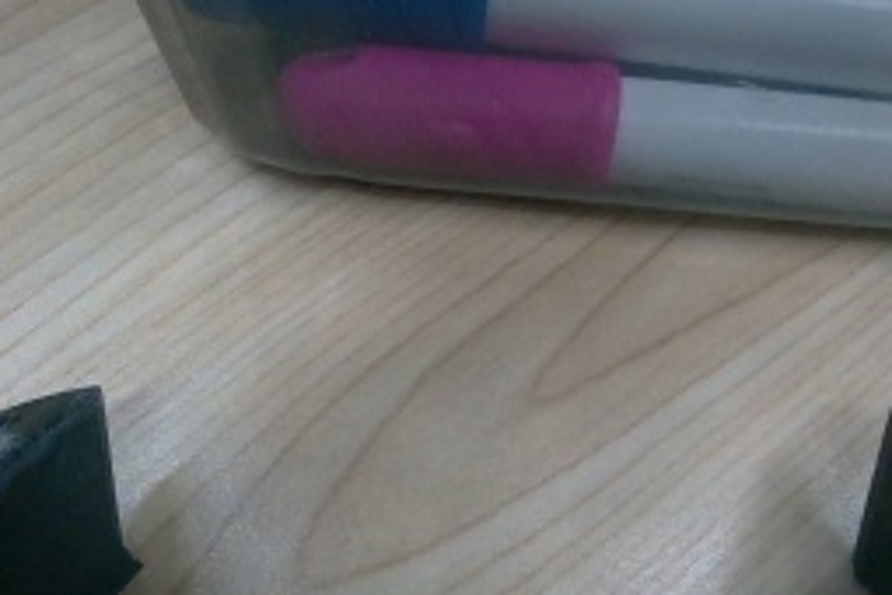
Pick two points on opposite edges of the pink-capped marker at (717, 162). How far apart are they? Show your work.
Real span ≈ 1.5 cm
Endpoints: (714, 202), (725, 90)
Span in pixels = √((725 - 714)² + (202 - 90)²) = 113 px
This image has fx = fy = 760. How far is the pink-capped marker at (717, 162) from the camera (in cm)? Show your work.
Distance from the camera = focal length · real span / span in pixels = 760 · 1.5 / 113 = 10.1 cm
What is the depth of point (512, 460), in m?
0.10
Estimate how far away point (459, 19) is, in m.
0.10
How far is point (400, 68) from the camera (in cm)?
10.3
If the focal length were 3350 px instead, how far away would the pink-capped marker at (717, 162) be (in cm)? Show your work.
Distance from the camera = focal length · real span / span in pixels = 3350 · 1.5 / 113 = 44.5 cm
